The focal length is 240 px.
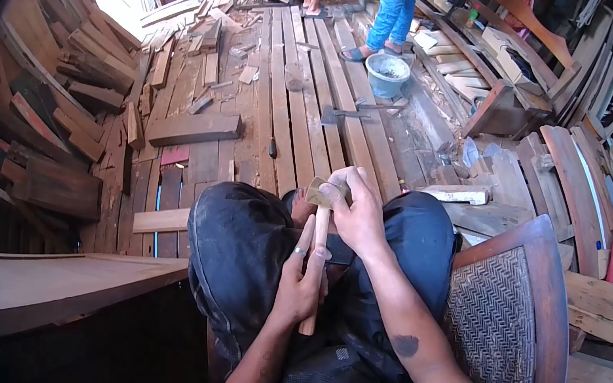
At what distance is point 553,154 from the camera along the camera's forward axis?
495mm

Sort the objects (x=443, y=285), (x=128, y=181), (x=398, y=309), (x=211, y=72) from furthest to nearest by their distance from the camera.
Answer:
(x=211, y=72) → (x=128, y=181) → (x=443, y=285) → (x=398, y=309)

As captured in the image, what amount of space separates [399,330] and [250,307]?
0.767 feet

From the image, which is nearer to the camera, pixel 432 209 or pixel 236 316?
pixel 236 316

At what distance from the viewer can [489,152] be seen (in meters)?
1.261

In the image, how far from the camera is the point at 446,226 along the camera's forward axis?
0.379m

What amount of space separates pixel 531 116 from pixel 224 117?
6.607 feet

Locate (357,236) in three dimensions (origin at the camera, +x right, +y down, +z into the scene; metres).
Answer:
(0.073, 0.064, 0.341)

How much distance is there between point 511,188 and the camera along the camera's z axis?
0.740 m

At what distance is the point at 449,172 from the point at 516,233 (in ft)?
3.414

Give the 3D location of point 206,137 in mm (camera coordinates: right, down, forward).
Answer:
(-568, -303, 1272)

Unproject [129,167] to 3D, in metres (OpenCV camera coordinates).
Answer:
(-1.125, -0.153, 1.231)

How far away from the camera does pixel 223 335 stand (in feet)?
1.145

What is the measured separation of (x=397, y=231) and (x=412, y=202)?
0.195 feet

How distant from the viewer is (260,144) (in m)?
1.133

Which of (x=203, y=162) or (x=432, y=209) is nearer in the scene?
(x=432, y=209)

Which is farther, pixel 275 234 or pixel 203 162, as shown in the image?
pixel 203 162

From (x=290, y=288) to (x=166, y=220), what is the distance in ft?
3.297

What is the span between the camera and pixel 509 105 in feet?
3.346

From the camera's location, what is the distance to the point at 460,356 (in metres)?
0.307

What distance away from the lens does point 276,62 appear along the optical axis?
1.380 m

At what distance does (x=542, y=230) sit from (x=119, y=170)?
1.730m

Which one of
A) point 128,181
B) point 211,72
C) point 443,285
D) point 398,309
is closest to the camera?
point 398,309
